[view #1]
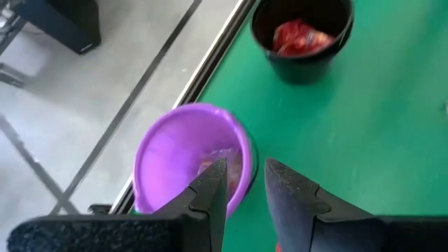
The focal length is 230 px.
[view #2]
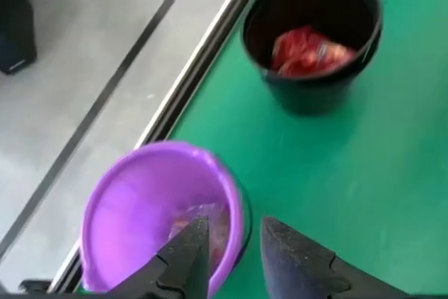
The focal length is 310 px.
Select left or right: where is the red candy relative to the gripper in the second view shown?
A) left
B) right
B)
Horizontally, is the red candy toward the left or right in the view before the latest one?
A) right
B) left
A)
